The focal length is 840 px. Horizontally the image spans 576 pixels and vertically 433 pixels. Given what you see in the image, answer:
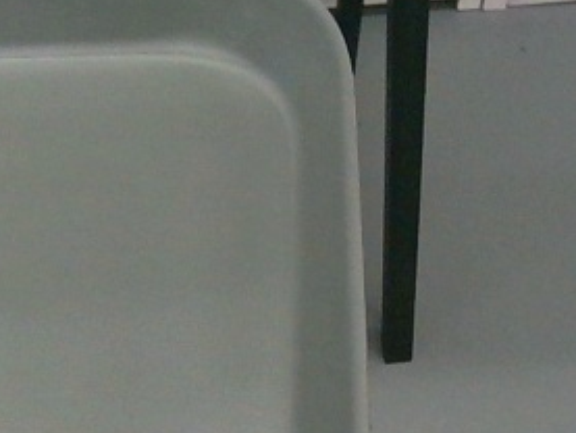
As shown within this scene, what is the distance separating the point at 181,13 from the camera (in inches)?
5.96

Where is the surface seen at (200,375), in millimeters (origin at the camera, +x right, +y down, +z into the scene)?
(-12, 23, 115)

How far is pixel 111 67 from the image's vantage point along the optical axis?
0.15 metres

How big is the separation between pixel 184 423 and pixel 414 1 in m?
0.77

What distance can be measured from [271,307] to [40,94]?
0.182 feet

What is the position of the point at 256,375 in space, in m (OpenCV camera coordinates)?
(-0.005, 0.023, 0.116)

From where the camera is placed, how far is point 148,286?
0.395ft

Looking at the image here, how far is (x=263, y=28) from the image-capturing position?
15.3 centimetres

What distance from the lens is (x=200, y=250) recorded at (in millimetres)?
125

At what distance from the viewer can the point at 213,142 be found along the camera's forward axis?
13.6 centimetres

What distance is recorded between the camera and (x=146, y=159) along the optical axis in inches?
5.22

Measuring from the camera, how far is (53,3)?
152 millimetres

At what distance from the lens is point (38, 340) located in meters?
0.12

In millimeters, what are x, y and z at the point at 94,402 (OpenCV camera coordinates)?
(-27, 26, 110)
